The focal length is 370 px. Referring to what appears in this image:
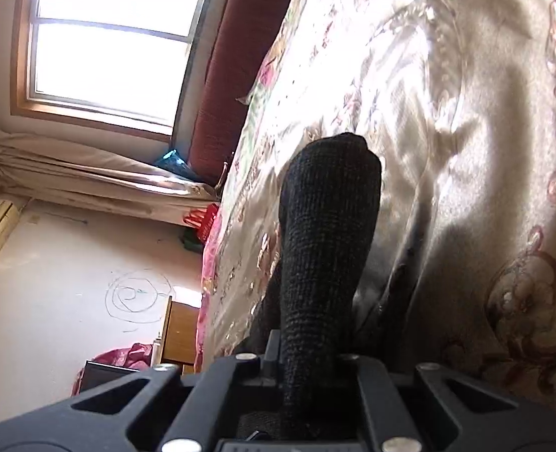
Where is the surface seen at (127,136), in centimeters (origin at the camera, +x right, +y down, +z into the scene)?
(-111.4, -67.1, 257.5)

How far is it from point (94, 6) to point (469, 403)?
2.85 meters

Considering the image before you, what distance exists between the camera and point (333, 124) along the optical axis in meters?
0.36

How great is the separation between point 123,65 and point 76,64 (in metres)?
0.40

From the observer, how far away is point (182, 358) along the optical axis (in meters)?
1.68

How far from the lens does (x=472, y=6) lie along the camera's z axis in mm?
165

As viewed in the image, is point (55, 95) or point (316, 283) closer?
point (316, 283)

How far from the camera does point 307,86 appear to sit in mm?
541

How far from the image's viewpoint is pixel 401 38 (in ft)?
0.81

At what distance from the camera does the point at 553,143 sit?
0.10m

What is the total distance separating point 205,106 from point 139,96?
602 mm

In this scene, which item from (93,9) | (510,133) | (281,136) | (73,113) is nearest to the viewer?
(510,133)

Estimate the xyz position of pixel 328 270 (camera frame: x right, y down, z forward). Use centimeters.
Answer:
(1.3, 1.2, 9.9)

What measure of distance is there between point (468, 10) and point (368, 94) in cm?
13.1

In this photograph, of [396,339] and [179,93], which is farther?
[179,93]

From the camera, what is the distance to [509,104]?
0.433 ft

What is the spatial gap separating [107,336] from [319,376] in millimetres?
2424

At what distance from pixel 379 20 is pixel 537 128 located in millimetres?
256

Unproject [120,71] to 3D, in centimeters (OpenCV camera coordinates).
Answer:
(-112.3, -111.7, 236.3)

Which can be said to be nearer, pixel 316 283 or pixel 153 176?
pixel 316 283

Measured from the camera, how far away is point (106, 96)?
247.8 cm

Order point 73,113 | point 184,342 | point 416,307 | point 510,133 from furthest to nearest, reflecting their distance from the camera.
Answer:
point 73,113 > point 184,342 > point 416,307 > point 510,133

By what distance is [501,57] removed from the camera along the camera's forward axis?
0.14 m
